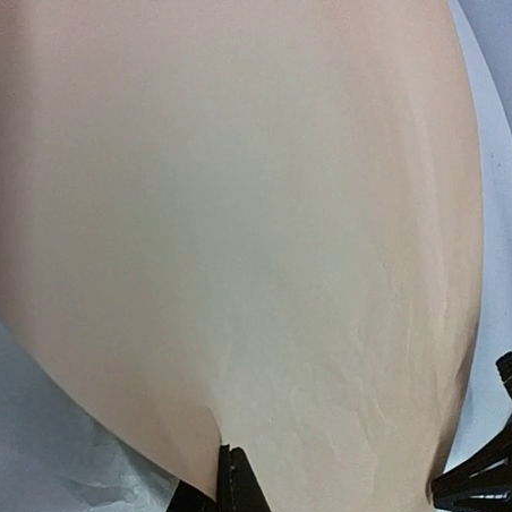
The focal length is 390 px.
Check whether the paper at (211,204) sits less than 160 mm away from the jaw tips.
Yes.
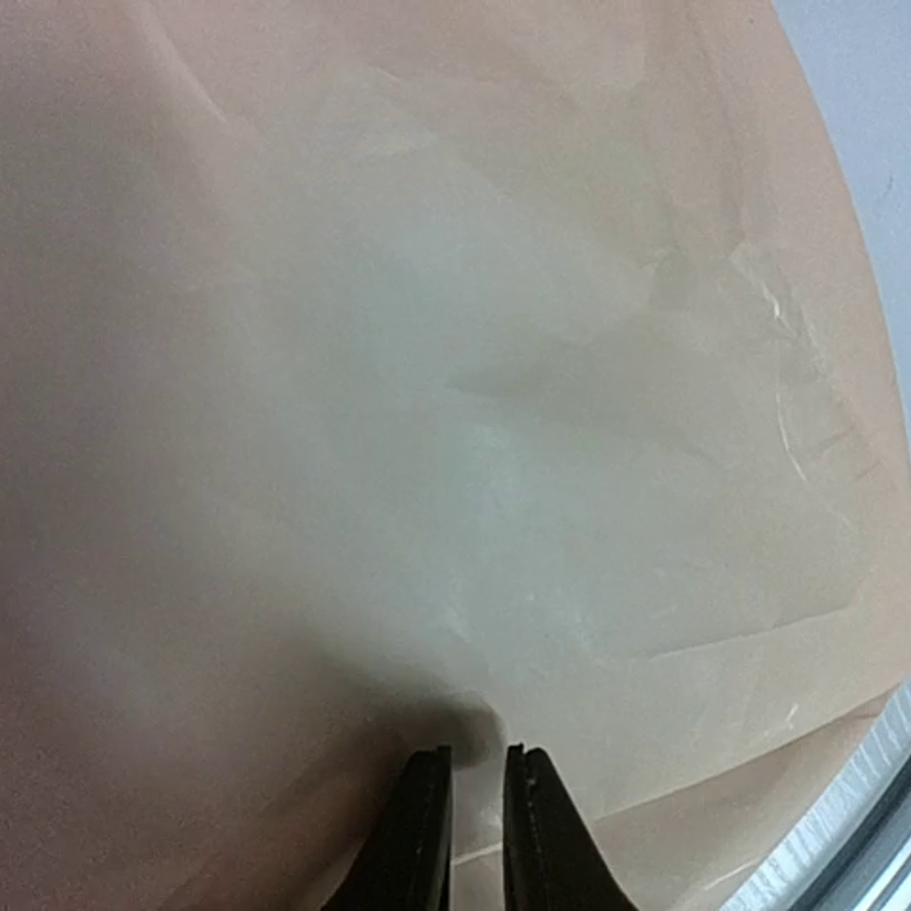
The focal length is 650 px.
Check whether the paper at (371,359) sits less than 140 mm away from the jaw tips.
Yes.
